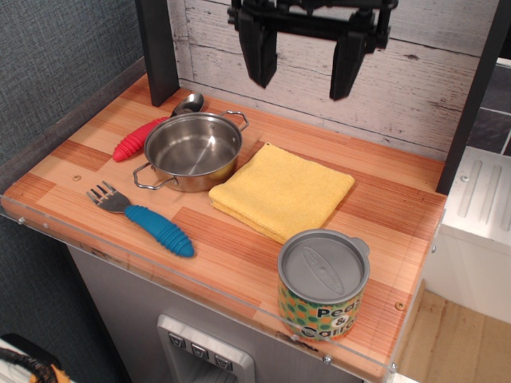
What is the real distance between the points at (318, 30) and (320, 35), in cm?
0.3
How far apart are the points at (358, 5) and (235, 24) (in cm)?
8.1
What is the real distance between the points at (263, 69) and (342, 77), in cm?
5.4
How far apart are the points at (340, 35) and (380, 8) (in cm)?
3.0
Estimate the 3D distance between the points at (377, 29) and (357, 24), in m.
0.012
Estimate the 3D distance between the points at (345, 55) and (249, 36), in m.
0.061
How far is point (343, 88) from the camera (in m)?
0.307
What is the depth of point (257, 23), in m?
0.295
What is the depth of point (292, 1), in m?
0.276
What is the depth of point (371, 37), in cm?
28.4
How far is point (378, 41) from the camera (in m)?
0.285
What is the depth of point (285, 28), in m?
0.300
